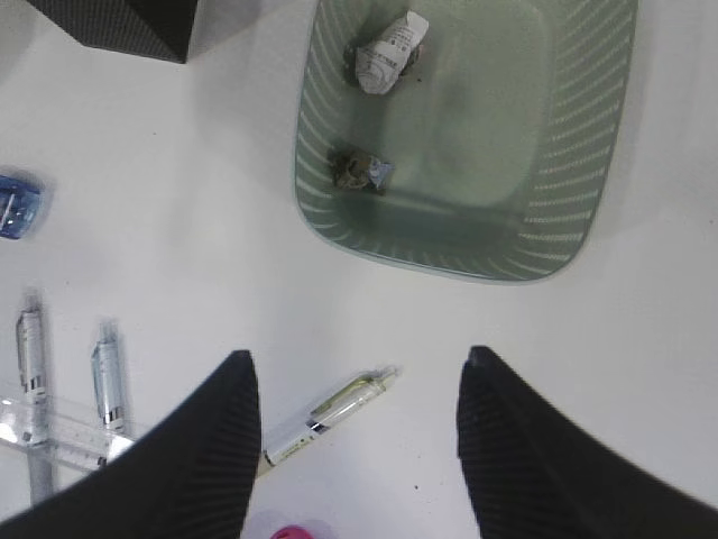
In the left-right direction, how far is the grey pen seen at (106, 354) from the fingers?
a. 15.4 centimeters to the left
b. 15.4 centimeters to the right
a.
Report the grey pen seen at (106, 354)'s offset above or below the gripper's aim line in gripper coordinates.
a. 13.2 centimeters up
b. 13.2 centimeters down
b.
